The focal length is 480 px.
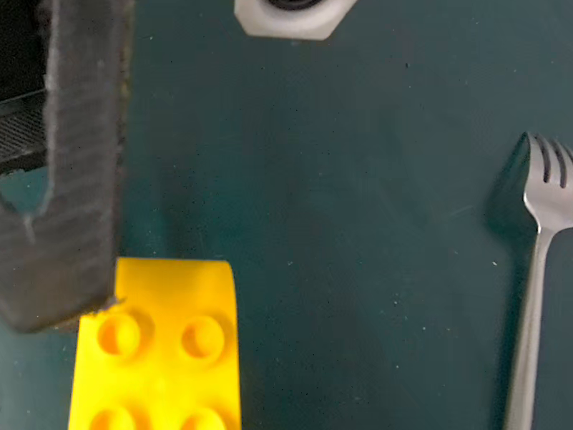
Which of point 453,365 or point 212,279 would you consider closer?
point 212,279

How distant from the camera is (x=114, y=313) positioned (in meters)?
0.090

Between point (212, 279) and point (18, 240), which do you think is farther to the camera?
point (212, 279)

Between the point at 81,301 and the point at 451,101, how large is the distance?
0.881 ft

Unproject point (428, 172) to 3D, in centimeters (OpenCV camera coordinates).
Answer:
(6.4, -1.9, 26.9)

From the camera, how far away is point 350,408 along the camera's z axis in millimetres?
205

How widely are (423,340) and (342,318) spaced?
0.110 ft

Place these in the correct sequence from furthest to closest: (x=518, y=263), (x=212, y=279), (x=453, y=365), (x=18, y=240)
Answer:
(x=518, y=263), (x=453, y=365), (x=212, y=279), (x=18, y=240)

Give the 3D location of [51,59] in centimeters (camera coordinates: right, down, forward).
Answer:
(-2.9, -1.9, 5.6)

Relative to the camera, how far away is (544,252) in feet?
0.835

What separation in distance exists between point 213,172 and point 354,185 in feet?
0.223

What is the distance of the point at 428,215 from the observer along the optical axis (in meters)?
0.258

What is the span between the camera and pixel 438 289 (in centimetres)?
24.0

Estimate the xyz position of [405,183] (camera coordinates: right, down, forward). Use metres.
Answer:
(0.052, -0.014, 0.263)

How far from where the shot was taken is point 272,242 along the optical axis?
0.754 feet

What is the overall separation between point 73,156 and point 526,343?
8.64 inches

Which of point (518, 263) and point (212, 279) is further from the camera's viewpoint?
point (518, 263)

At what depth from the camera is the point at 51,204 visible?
0.056m

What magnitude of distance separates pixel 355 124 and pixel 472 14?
0.111m

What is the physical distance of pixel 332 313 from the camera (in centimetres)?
22.1

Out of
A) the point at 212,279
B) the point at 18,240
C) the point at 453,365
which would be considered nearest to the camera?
the point at 18,240

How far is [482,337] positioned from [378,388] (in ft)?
0.169

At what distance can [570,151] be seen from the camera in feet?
0.968
